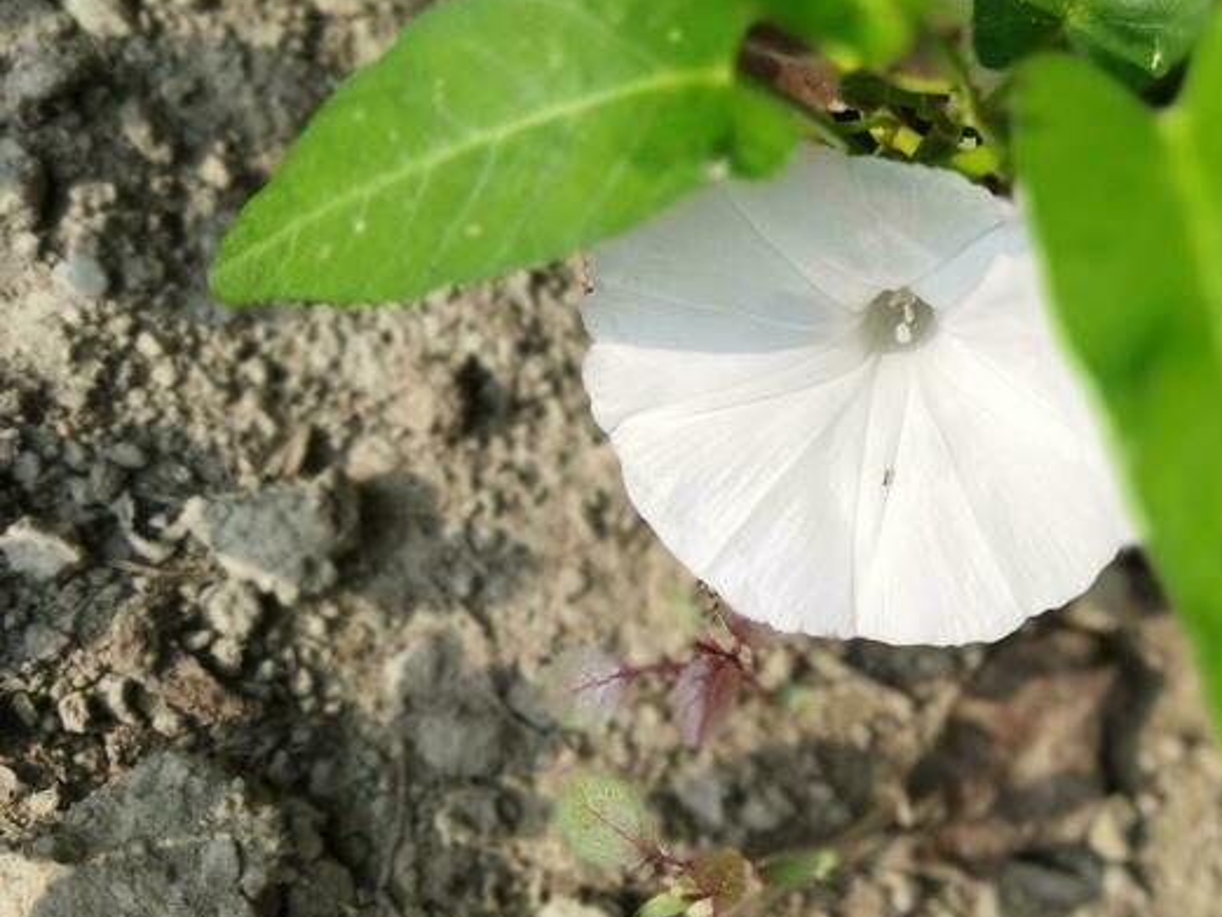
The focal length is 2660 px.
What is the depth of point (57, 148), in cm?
34.3
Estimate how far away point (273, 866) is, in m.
0.331
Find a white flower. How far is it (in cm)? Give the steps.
Pixel: (850, 404)
Opposite edges: (625, 235), (1084, 587)
Apparent span = sqrt((1084 - 625)**2 + (587 - 235)**2) = 578 px
Actual span ~ 6.7 cm
Distance = focal length * actual span / apparent span = 2660 * 6.7 / 578 = 30.8 cm
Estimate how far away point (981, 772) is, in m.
0.379
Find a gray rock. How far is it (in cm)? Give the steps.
Pixel: (275, 535)
Opposite edges: (181, 528), (345, 538)
Apparent span = sqrt((345 - 181)**2 + (538 - 528)**2) = 164 px
Actual span ~ 2.1 cm
Distance = focal length * actual span / apparent span = 2660 * 2.1 / 164 = 34.1 cm
